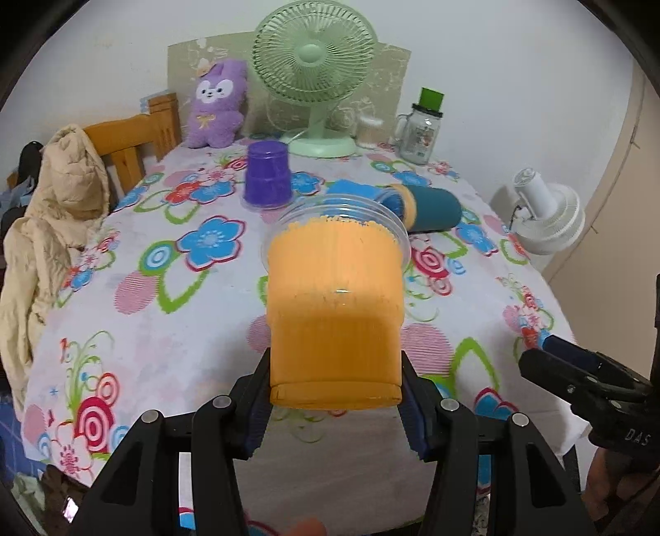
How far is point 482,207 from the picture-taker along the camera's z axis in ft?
1.42

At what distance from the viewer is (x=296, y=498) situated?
12.3 centimetres

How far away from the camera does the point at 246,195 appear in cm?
30.2

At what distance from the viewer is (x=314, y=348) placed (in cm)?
8.2

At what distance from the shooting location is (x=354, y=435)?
158 mm

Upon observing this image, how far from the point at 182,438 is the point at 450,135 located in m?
0.81

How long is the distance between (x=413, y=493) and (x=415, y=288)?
7.69 inches

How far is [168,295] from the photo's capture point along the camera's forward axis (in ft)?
0.69

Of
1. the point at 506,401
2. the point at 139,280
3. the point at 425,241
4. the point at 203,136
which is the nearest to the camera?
the point at 506,401

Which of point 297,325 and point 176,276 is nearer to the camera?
point 297,325

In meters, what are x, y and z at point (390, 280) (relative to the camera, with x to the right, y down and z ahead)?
(0.022, -0.003, 0.096)

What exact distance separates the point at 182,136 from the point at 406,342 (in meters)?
0.70

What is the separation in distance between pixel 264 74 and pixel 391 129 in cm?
38.1

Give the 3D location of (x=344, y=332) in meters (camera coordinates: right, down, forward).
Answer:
(0.004, 0.015, 0.084)

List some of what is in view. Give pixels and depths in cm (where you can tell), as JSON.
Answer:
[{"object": "orange plastic cup", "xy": [335, 313], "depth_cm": 8.5}, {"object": "beige coat", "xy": [45, 215]}]

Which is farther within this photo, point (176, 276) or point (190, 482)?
point (176, 276)

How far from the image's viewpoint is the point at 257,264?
251mm

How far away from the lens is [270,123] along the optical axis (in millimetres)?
532
